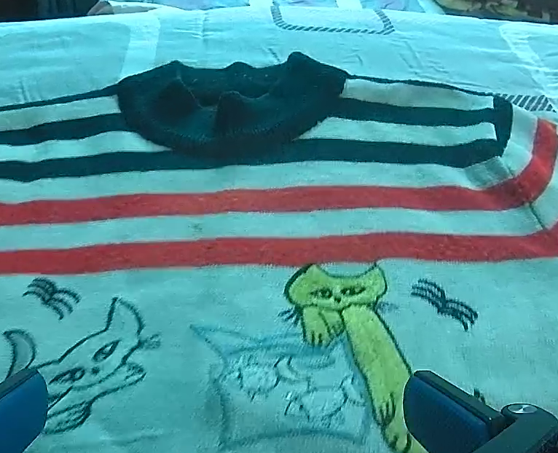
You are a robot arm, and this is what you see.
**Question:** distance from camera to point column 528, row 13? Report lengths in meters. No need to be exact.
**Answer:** That's 1.16 meters.

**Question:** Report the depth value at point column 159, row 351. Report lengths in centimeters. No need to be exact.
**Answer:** It's roughly 23 centimeters from the lens.

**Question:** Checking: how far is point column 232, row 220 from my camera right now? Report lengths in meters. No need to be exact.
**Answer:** The camera is 0.29 meters from point column 232, row 220.

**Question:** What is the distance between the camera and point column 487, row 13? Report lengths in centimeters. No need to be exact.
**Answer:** I'd say 117 centimeters.

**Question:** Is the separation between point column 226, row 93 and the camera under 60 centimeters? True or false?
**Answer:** True.

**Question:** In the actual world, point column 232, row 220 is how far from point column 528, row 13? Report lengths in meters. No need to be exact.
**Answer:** About 1.20 meters, straight-line.

